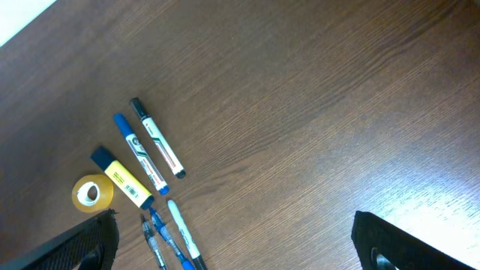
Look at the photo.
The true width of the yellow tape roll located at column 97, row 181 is 58 mm.
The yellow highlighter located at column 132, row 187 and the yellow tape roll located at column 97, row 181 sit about 55 mm from each other.
